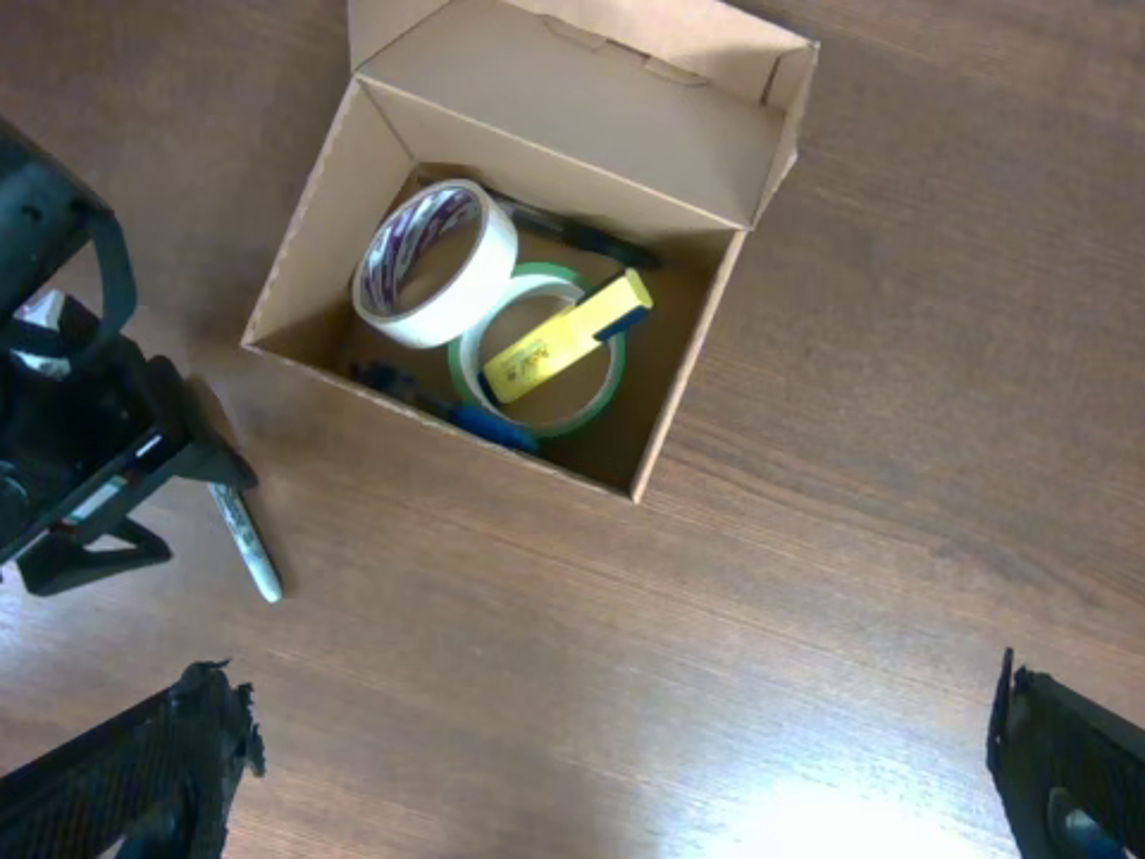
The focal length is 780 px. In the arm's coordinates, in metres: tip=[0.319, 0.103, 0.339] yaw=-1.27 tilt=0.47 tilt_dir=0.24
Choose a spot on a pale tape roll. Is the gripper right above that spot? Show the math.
Pale tape roll: at (452, 201)
Going straight down, the gripper lands at: (606, 515)
Error right in the picture ≈ -0.085 m
Error up in the picture ≈ 0.171 m
Picture right, in the arm's axes = (cos(yaw), sin(yaw)) = (cos(-1.27), sin(-1.27)) = (0.296, -0.955)
Picture up, in the arm's axes = (-sin(yaw), cos(yaw)) = (0.955, 0.296)
Move = error right × picture right + error up × picture up = -0.085 × (0.296, -0.955) + 0.171 × (0.955, 0.296) = (0.138, 0.132) m
Target = tip + move = (0.319, 0.103) + (0.138, 0.132) = (0.457, 0.235) m
Length of the move = √(0.138² + 0.132²) = 0.191 m
Lined up (within 0.02 m)? 0.191 ≥ 0.02, so no
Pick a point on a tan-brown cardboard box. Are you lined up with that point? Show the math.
Tan-brown cardboard box: at (611, 106)
Going straight down, the gripper lands at: (606, 515)
Error right in the picture ≈ 0.001 m
Error up in the picture ≈ 0.210 m
Picture right, in the arm's axes = (cos(yaw), sin(yaw)) = (cos(-1.27), sin(-1.27)) = (0.296, -0.955)
Picture up, in the arm's axes = (-sin(yaw), cos(yaw)) = (0.955, 0.296)
Move = error right × picture right + error up × picture up = 0.001 × (0.296, -0.955) + 0.210 × (0.955, 0.296) = (0.201, 0.061) m
Target = tip + move = (0.319, 0.103) + (0.201, 0.061) = (0.520, 0.164) m
Length of the move = √(0.201² + 0.061²) = 0.210 m
Lined up (within 0.02 m)? 0.210 ≥ 0.02, so no
